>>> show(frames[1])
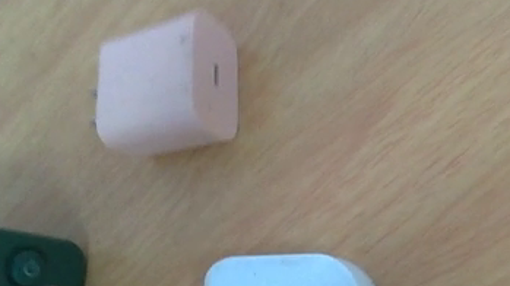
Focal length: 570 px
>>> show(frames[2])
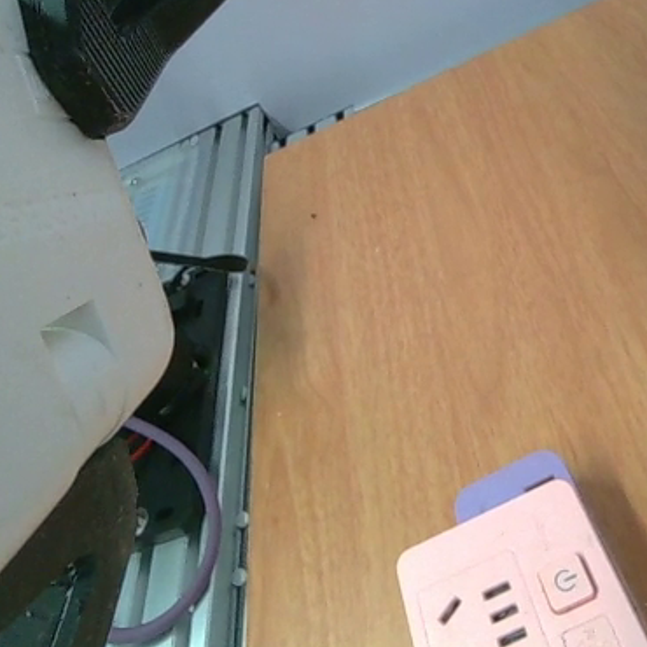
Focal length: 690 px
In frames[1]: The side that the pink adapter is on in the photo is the left.
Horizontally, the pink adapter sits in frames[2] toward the right.
